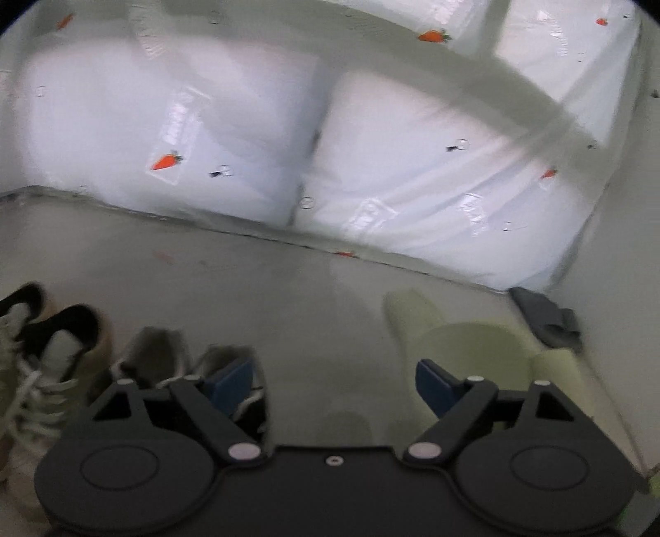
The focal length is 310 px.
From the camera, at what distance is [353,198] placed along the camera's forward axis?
26.24 inches

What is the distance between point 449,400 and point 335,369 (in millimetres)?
329

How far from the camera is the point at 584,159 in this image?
1.991 ft

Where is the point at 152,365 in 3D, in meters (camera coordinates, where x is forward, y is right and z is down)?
(0.241, -0.176, 0.075)

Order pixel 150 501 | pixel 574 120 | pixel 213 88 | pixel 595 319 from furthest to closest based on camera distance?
pixel 595 319
pixel 574 120
pixel 213 88
pixel 150 501

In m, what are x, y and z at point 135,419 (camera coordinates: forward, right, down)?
(0.062, -0.054, 0.036)

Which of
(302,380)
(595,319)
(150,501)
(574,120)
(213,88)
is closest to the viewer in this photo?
(150,501)

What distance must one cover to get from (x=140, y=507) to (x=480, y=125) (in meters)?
0.75

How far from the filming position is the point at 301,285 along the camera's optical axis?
0.56 metres

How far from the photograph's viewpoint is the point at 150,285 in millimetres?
424

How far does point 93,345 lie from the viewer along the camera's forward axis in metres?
0.22

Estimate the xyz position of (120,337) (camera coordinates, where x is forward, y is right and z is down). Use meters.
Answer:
(0.324, -0.291, 0.068)

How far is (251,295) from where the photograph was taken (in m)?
0.49

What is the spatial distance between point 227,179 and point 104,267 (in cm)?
30.8

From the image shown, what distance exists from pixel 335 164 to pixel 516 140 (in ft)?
1.47

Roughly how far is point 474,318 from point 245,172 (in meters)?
0.61

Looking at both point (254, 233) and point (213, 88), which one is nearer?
point (213, 88)

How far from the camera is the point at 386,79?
0.50 meters

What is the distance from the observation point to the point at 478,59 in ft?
1.54

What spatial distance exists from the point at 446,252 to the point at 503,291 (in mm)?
272

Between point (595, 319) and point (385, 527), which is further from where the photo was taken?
point (595, 319)

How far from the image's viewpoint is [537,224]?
73.5 centimetres
